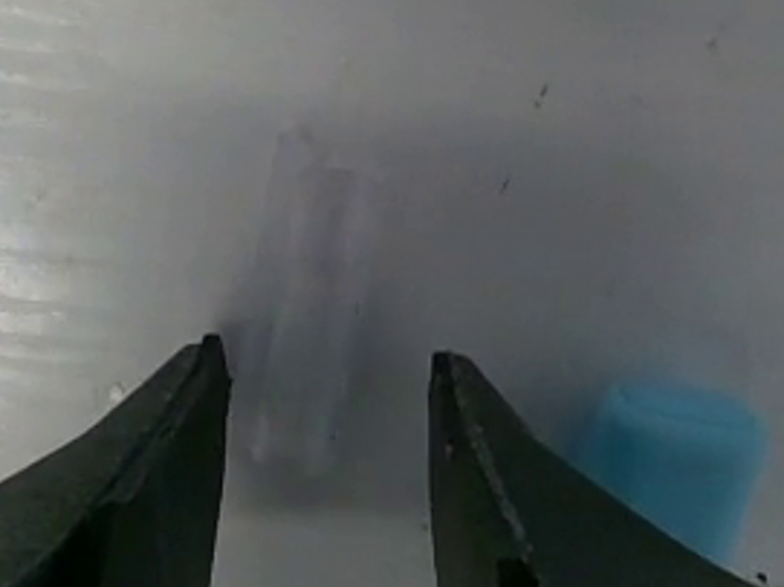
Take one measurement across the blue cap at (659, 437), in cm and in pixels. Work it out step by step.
True size ≈ 2.3 cm
Edges: (601, 398), (747, 495)
Size in the image = √((747 - 601)² + (495 - 398)²) = 175 px
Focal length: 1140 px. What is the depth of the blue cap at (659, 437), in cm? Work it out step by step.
Depth = focal length × true size / size in the image = 1140 × 2.3 / 175 = 15.0 cm
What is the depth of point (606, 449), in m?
0.151
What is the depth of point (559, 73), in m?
0.146
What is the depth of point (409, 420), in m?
0.159
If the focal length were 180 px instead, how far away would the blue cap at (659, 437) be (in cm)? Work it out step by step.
Depth = focal length × true size / size in the image = 180 × 2.3 / 175 = 2.4 cm
